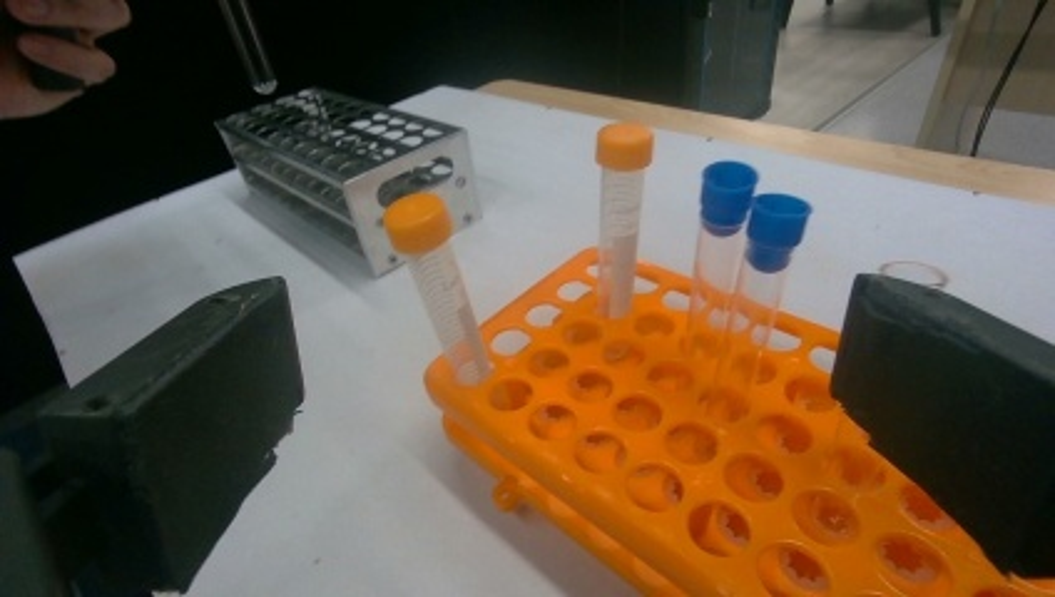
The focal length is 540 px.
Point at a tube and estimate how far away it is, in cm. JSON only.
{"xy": [419, 227], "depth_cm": 16.9}
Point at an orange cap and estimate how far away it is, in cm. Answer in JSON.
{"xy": [625, 138], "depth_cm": 19.6}
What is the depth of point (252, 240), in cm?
45.1
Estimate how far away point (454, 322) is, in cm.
19.9
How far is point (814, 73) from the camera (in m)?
2.525
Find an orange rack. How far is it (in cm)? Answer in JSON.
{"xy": [735, 501], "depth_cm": 16.8}
